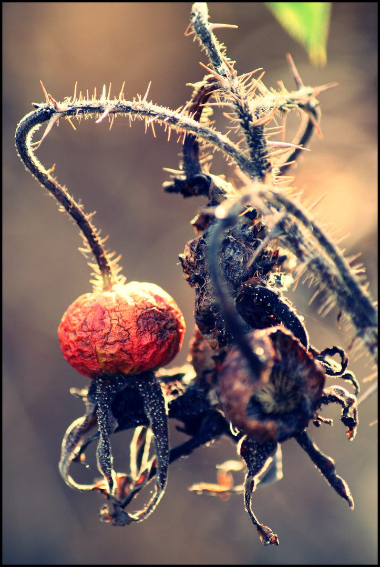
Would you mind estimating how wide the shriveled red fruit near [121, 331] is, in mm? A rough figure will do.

20 mm

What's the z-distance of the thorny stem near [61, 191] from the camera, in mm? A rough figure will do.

60 mm

